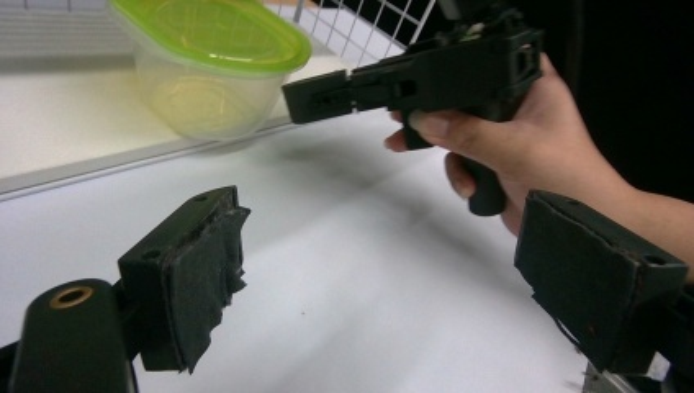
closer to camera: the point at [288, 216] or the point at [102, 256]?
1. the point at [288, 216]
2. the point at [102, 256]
2

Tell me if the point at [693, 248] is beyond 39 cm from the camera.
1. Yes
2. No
2

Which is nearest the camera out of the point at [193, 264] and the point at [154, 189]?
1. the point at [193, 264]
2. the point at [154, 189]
1

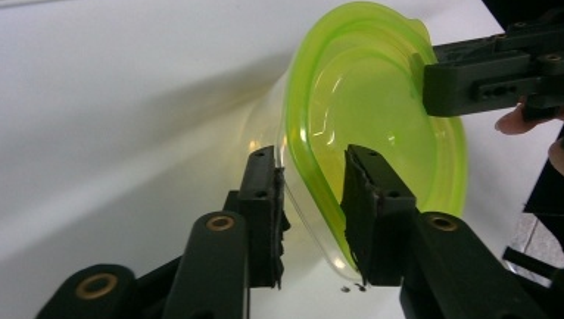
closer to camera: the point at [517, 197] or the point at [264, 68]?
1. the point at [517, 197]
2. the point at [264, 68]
2

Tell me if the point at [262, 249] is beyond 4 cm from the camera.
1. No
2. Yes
2

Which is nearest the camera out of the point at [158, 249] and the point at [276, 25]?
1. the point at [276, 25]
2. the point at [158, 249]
2

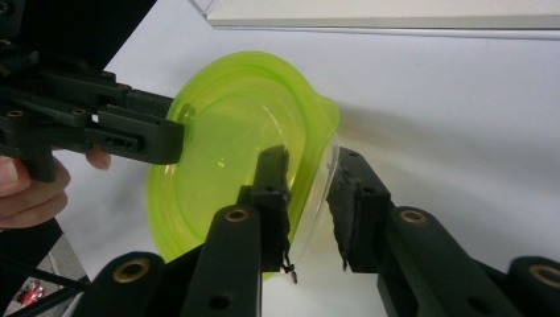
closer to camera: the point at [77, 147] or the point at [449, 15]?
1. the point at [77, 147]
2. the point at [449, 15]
1

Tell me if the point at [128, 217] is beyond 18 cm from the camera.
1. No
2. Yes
2

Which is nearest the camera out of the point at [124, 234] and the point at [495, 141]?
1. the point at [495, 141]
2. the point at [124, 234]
1

